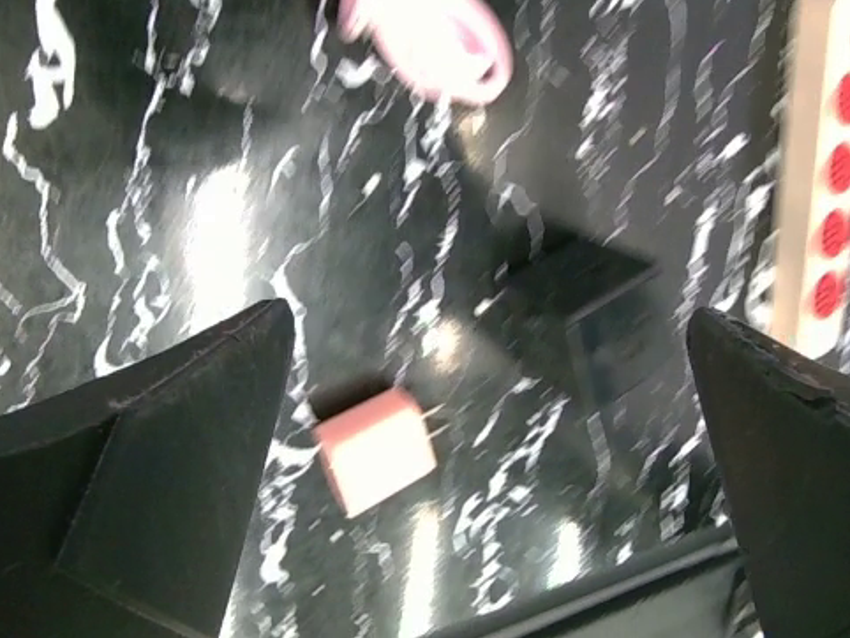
Are my fingertips within 75 millimeters of the small pink-and-white block at <378, 450>? Answer: no
My fingers vs the power strip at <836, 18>: how far apart, left to right? I need it in mm. Count left as positive. Answer: -197
What advance is still needed to bring the fingertips level with the power strip? I need it in mm. Answer: 272
